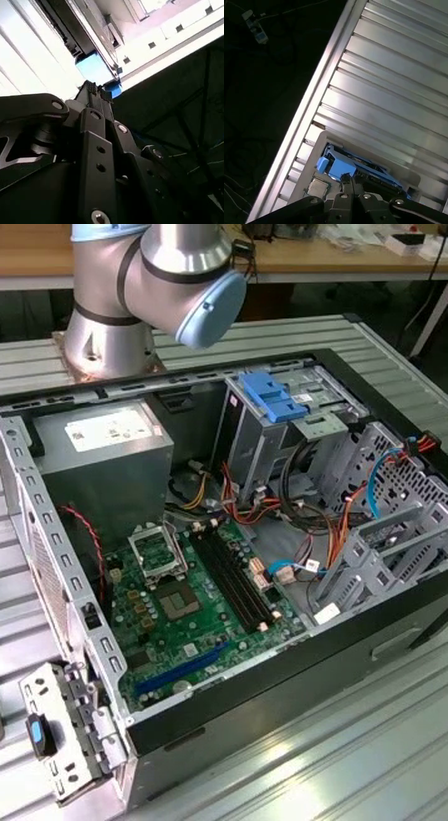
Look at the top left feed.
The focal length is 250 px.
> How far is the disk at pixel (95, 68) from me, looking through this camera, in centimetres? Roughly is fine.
It's 20 cm away.
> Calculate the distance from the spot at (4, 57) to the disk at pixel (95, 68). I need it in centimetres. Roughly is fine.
Roughly 21 cm.
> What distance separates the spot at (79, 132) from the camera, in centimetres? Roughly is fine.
Depth: 10 cm.
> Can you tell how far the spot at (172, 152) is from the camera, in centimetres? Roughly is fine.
It's roughly 151 cm from the lens.
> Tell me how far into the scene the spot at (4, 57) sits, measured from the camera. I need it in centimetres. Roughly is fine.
Roughly 34 cm.
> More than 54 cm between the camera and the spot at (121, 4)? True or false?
false
